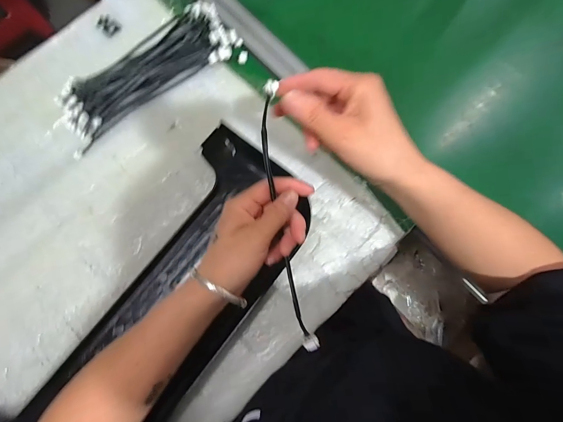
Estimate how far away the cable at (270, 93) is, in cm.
27.2
